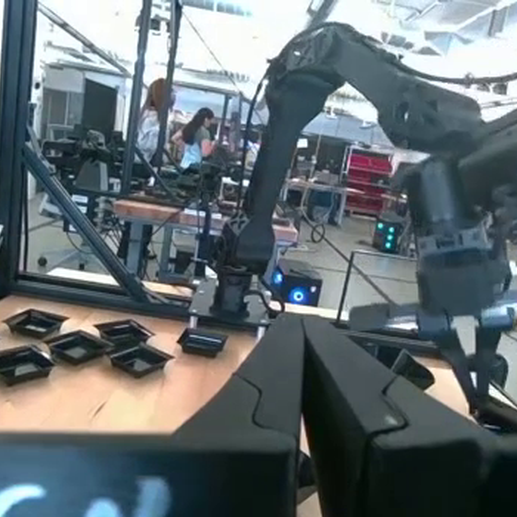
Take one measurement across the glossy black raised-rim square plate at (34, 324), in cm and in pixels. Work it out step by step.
Real size: about 6.4 cm
Edges: (10, 317), (58, 329)
Size in the image = sqrt((58 - 10)^2 + (329 - 317)^2) = 49 px
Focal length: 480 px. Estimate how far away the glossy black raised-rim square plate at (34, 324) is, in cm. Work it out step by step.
Distance from the camera = focal length * real size / size in the image = 480 * 6.4 / 49 = 62.7 cm
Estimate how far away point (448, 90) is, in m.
0.41
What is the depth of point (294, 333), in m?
0.09
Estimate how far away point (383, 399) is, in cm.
6.8
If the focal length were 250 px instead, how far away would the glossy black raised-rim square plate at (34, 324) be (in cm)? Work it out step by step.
Distance from the camera = focal length * real size / size in the image = 250 * 6.4 / 49 = 32.7 cm
